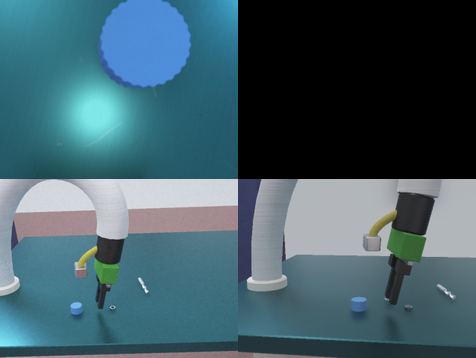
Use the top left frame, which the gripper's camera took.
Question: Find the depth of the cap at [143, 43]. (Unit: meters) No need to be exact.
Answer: approximately 0.09 meters

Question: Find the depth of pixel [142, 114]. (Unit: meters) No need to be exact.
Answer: approximately 0.11 meters

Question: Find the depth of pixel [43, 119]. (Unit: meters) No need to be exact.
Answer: approximately 0.11 meters

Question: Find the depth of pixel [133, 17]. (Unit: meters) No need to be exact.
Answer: approximately 0.09 meters

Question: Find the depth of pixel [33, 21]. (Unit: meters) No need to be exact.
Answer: approximately 0.11 meters

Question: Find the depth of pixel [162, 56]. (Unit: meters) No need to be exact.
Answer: approximately 0.09 meters

